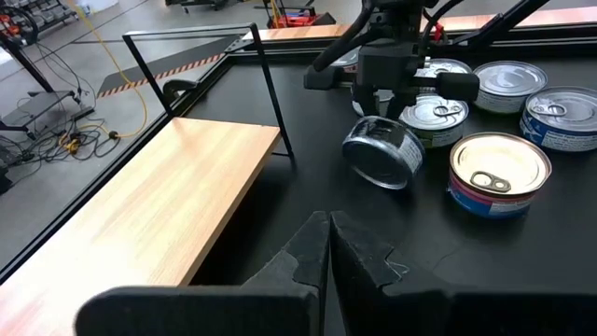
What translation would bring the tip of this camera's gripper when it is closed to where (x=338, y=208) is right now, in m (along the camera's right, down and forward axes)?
(0.032, 0.024, 0.238)

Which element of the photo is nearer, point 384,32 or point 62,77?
point 384,32

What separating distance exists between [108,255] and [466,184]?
0.36 metres

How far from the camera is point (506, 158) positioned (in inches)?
11.61

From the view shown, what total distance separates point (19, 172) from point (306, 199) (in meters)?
2.80

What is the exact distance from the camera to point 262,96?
0.56m

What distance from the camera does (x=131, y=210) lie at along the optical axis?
1.136 feet

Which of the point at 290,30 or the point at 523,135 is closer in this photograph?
the point at 523,135

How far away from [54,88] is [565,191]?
3.91 metres

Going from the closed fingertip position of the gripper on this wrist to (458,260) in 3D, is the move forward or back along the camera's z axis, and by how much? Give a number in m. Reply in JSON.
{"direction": "forward", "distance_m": 0.167}

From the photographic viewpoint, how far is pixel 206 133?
0.42 m

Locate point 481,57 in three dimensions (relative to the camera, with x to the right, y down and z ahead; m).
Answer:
(0.298, -0.187, 0.493)

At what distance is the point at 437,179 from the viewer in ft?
1.14

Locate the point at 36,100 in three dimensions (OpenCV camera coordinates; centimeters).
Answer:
(-241.6, -64.6, 273.3)

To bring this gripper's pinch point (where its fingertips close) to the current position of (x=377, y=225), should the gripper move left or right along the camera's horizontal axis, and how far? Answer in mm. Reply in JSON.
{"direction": "right", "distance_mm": 71}

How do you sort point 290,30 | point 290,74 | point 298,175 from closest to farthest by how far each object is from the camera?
point 298,175, point 290,74, point 290,30

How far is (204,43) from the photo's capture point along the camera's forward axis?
3288mm

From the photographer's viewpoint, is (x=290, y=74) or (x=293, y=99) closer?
(x=293, y=99)

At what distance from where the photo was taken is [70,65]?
3.60m

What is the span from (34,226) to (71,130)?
108.4 cm

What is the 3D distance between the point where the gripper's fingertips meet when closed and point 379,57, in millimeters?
214

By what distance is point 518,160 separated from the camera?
29.1 cm

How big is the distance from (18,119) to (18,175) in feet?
2.26

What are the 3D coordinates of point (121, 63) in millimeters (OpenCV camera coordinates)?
(-2040, -1227, 3405)

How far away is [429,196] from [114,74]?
3.77m

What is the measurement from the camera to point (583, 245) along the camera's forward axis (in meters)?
0.26

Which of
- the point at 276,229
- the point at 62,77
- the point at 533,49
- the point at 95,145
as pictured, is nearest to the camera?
the point at 276,229
